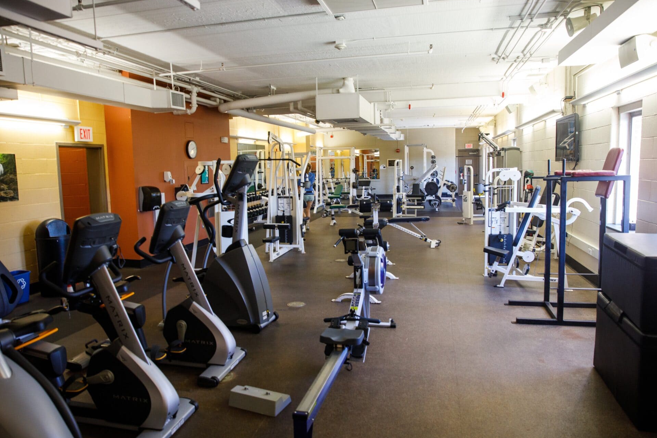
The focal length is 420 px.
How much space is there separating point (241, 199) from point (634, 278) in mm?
3016

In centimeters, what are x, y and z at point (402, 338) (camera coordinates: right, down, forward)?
(66, 107, 375)

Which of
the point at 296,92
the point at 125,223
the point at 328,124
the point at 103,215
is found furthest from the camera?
the point at 328,124

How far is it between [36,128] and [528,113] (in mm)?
8923

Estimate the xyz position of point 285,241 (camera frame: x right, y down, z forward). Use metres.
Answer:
(-0.78, 0.41, 7.55)

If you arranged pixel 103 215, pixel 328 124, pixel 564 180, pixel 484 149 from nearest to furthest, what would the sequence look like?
pixel 103 215, pixel 564 180, pixel 484 149, pixel 328 124

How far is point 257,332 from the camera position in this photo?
3912 mm

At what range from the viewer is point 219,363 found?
316cm

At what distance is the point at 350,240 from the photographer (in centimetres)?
389

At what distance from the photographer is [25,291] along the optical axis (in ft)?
16.7

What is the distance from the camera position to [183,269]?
9.78 ft

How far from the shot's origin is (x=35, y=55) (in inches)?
184

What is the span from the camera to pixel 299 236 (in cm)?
761

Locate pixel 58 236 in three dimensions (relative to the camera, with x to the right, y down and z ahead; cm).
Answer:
(-341, 22, 527)

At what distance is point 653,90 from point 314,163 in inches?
548

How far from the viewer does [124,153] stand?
21.2ft

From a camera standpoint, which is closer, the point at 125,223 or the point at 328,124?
the point at 125,223

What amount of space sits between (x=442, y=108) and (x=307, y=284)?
724cm

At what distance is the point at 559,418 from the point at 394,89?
712 centimetres

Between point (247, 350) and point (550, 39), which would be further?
point (550, 39)

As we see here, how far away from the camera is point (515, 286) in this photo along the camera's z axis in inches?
210

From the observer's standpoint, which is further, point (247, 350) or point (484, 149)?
point (484, 149)

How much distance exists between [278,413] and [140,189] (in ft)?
16.4
